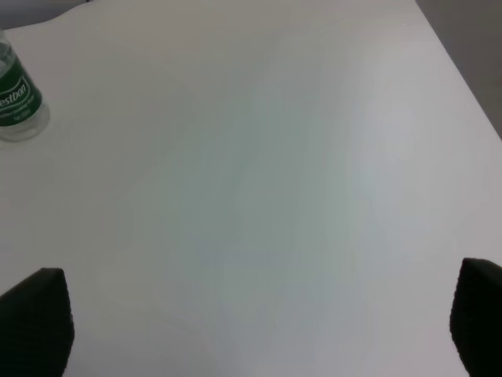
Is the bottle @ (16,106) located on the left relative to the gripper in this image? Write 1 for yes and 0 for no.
1

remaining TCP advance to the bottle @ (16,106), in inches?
11.1

